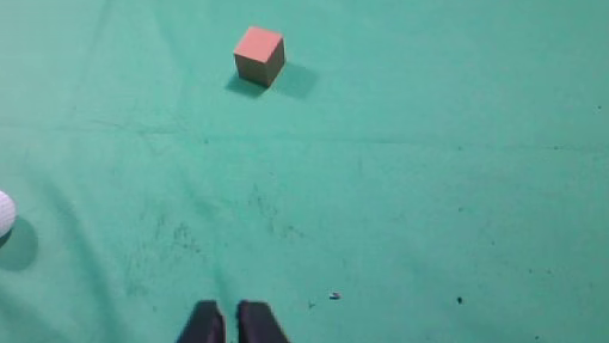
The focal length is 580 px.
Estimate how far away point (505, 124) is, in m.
0.421
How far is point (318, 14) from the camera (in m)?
0.511
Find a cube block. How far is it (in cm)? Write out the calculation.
Position in the image: (259, 56)
Opposite edges: (251, 82), (268, 30)
Size in the image = √((268 − 251)² + (82 − 30)²) = 55 px
Physical size ≈ 4.4 cm
Depth = focal length × physical size ÷ size in the image = 580 × 4.4 ÷ 55 = 46.4 cm
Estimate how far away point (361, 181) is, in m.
0.418
